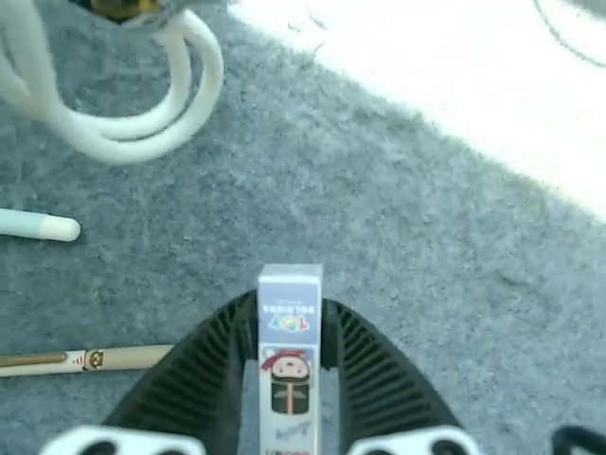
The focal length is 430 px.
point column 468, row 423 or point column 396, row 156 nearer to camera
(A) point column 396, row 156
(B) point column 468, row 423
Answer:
A
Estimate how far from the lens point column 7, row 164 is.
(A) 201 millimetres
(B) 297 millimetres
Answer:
A
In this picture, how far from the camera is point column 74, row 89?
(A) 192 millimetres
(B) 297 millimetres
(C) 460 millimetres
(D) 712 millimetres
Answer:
A
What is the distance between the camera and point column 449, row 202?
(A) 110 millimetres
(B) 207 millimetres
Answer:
B
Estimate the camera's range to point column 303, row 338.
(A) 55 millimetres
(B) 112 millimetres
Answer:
B
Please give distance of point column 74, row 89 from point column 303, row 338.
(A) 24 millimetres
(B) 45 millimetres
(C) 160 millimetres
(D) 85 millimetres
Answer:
C
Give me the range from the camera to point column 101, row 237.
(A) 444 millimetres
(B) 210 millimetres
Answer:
B
